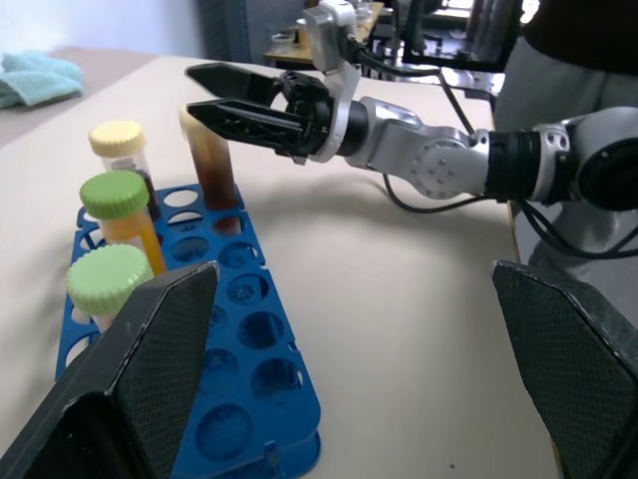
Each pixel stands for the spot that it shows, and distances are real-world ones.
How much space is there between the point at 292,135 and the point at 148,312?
0.25m

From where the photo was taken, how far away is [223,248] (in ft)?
0.94

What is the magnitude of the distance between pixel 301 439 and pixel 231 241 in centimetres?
15.0

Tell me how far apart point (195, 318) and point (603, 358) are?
0.08 meters

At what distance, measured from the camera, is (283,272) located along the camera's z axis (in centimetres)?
32.5

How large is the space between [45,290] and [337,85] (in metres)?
0.28

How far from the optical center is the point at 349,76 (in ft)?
0.98

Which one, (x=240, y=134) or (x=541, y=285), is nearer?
(x=541, y=285)

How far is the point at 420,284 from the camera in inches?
12.55

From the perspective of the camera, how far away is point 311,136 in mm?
309

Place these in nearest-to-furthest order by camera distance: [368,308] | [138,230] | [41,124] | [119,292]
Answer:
[119,292]
[138,230]
[368,308]
[41,124]

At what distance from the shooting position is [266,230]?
14.31 inches

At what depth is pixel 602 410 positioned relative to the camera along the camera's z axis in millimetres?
62

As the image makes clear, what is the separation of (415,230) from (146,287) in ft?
1.05

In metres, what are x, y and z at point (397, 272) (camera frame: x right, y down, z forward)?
(0.067, 0.024, 0.327)

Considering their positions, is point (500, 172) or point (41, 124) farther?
point (41, 124)

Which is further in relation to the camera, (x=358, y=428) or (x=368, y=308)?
(x=368, y=308)

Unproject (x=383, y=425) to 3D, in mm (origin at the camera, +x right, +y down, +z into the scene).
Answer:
(40, 109, 233)

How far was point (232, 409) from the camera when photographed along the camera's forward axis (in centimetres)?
19.7

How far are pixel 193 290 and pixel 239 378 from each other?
0.449 feet

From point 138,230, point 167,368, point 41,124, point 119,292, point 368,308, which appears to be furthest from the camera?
point 41,124

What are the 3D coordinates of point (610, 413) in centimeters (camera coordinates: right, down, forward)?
(4.6, 2.7, 6.1)

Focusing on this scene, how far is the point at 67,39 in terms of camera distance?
778mm
